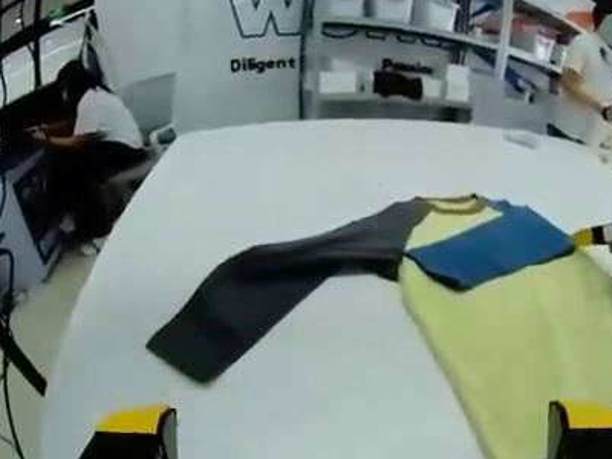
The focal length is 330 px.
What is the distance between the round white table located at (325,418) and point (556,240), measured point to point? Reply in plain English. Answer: Close to 443mm.
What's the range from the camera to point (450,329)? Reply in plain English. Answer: It's about 285mm away.
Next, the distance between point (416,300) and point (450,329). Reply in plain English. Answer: Around 51mm.
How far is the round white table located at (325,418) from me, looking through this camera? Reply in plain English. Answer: The camera is 219mm from the round white table located at (325,418).
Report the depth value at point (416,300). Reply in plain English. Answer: 323mm from the camera.
